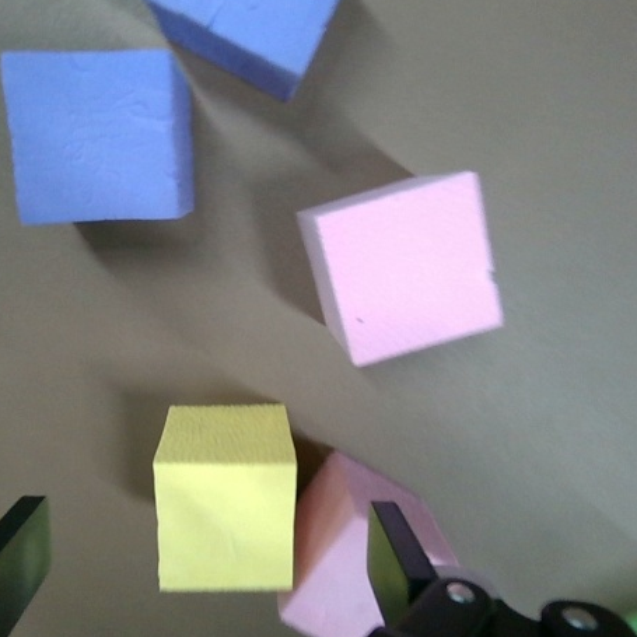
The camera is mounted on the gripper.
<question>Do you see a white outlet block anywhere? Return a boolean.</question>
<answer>false</answer>
